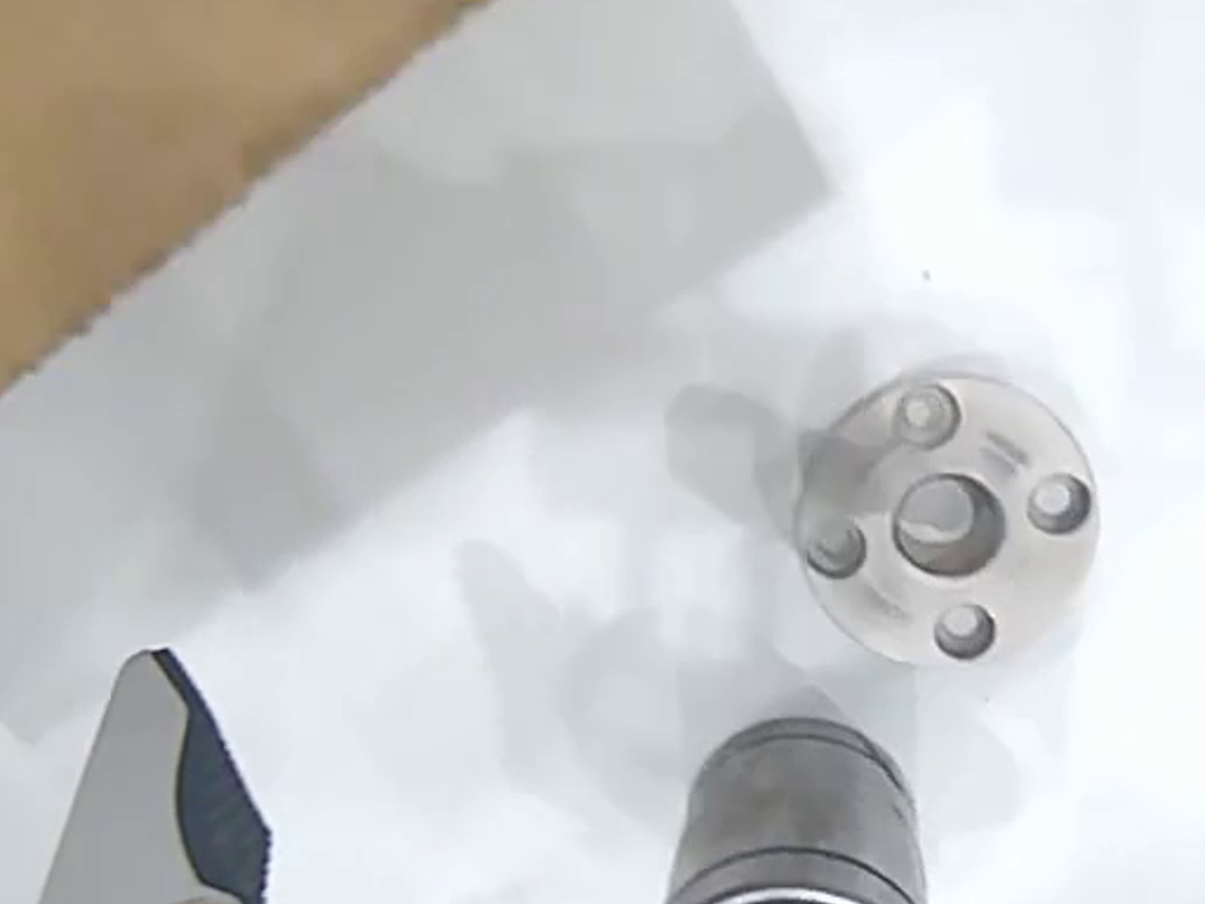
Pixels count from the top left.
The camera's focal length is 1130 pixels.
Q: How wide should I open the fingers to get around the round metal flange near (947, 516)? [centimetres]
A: Roughly 5.7 centimetres
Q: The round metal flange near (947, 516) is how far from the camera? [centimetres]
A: Roughly 22.6 centimetres
